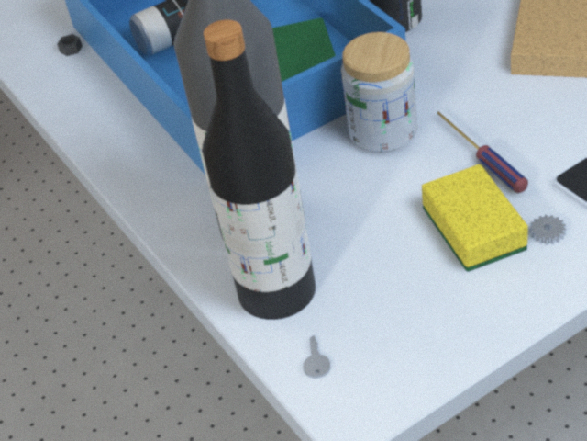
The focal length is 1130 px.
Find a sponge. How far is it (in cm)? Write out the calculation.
Pixel: (474, 218)
Opposite edges: (443, 238), (505, 195)
Span in the image = √((505 - 443)² + (238 - 195)²) = 75 px
Real span ≈ 7.2 cm
Distance from the camera = focal length × real span / span in the image = 1130 × 7.2 / 75 = 108.5 cm
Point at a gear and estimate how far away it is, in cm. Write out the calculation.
Pixel: (548, 230)
Opposite edges: (530, 230), (565, 230)
Span in the image = 565 - 530 = 35 px
Real span ≈ 3.3 cm
Distance from the camera = focal length × real span / span in the image = 1130 × 3.3 / 35 = 106.5 cm
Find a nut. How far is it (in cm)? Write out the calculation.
Pixel: (70, 45)
Opposite edges: (59, 48), (81, 41)
Span in the image = √((81 - 59)² + (48 - 41)²) = 23 px
Real span ≈ 2.8 cm
Distance from the camera = focal length × real span / span in the image = 1130 × 2.8 / 23 = 137.6 cm
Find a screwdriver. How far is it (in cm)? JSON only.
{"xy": [495, 163], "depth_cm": 114.8}
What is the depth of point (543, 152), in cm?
117.5
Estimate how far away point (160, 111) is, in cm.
126.3
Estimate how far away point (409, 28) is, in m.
1.349
